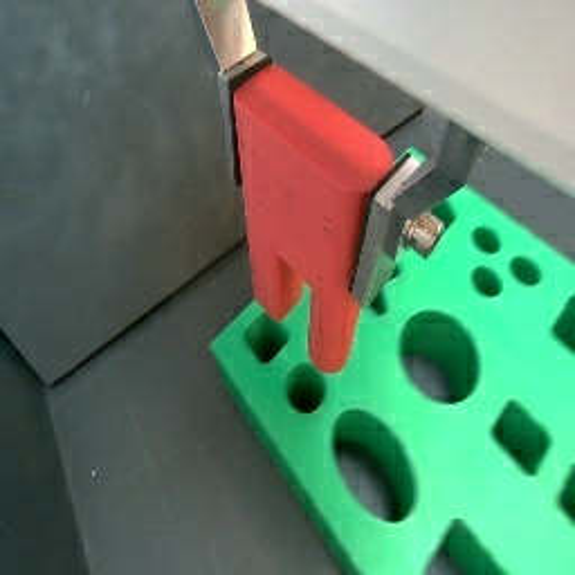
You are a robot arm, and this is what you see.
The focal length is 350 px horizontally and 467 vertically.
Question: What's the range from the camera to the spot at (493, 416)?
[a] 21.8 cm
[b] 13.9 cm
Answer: [a] 21.8 cm

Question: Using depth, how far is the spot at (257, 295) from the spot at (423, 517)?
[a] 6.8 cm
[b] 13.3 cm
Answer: [b] 13.3 cm

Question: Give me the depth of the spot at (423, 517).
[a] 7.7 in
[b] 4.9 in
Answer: [a] 7.7 in

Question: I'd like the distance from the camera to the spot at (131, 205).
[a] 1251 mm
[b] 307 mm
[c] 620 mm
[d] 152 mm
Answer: [b] 307 mm

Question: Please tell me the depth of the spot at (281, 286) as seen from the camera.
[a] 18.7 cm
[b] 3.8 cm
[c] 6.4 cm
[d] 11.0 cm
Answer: [a] 18.7 cm

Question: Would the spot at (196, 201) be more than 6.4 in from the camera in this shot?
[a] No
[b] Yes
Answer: [b] Yes

